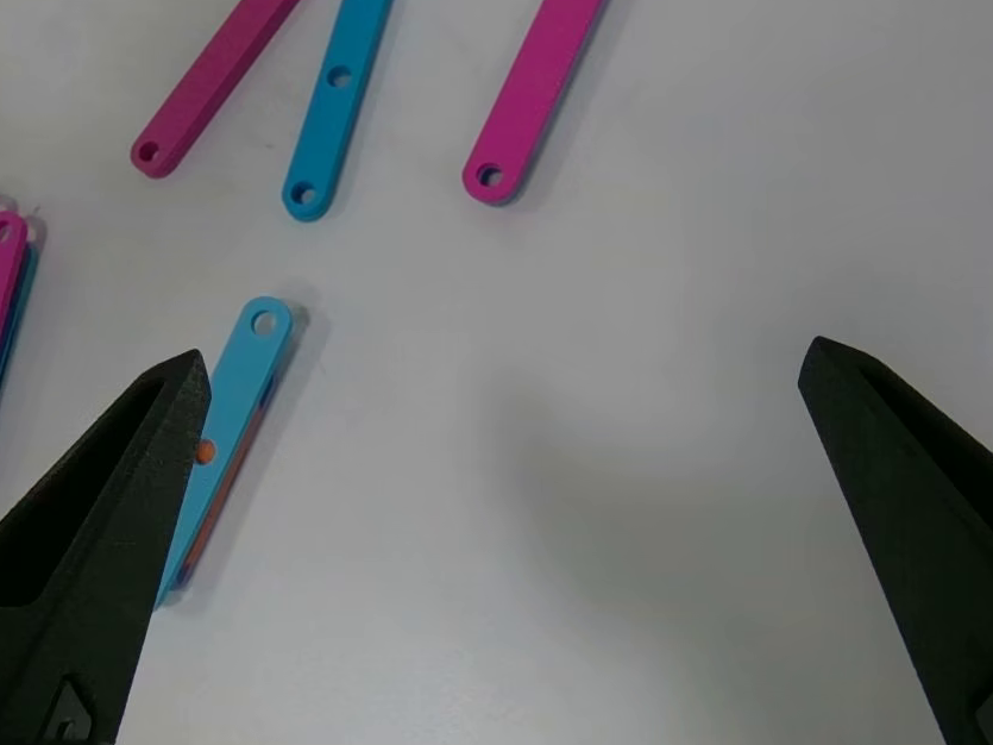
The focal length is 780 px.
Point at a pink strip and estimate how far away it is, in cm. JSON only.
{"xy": [538, 80], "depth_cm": 27.7}
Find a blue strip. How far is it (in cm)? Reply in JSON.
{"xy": [310, 185], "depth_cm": 29.4}
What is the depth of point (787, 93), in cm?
27.1
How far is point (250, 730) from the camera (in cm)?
25.5
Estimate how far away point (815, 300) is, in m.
0.25
